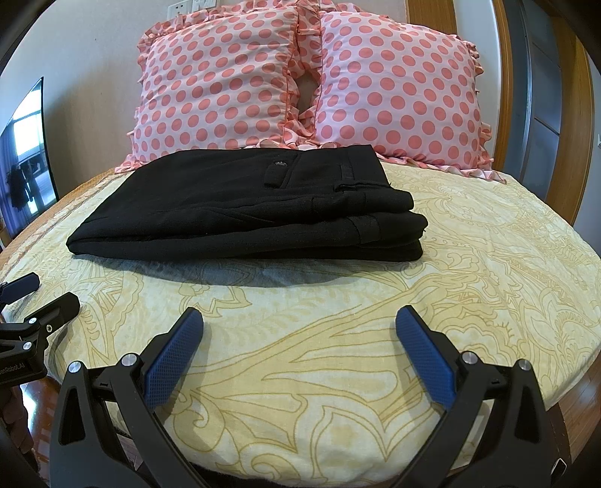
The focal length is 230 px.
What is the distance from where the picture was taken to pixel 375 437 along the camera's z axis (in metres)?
0.06

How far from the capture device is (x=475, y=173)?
372 millimetres

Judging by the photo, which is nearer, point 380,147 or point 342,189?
point 342,189

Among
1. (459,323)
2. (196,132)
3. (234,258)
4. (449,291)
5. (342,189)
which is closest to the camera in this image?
(459,323)

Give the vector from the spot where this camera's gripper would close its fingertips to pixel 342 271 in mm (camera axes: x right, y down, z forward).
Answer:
(27, -19, 21)

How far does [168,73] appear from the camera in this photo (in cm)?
38.1

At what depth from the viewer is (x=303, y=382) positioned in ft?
0.29

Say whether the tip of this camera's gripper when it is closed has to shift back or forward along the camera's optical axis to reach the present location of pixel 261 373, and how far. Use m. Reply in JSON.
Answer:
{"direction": "back", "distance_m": 0.037}

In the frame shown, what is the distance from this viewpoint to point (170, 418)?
0.07m

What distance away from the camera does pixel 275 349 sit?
0.10 meters

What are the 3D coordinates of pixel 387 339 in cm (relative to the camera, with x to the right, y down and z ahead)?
(4.4, 4.8, 10.5)

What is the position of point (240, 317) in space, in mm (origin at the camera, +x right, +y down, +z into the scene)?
(-32, 40, 119)

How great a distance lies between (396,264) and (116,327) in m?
0.19

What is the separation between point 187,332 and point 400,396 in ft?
0.33

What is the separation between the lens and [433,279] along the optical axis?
0.13 m

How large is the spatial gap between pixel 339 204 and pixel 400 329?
0.262 feet

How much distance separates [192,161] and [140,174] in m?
0.08

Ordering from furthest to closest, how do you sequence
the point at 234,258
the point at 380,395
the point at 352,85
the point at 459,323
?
the point at 352,85
the point at 234,258
the point at 459,323
the point at 380,395

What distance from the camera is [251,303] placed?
127 mm

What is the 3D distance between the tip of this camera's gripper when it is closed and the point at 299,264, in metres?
0.04

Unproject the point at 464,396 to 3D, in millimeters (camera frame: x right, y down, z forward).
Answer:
(50, 46, 46)

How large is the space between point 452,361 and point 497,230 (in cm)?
21.8

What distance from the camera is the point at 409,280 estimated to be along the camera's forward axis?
13.7 centimetres

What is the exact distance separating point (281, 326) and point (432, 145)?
1.458ft

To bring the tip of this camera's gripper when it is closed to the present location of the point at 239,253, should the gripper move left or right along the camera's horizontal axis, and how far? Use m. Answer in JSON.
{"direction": "left", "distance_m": 0.037}

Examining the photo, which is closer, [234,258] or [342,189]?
[234,258]

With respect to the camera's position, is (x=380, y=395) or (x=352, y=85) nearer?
(x=380, y=395)
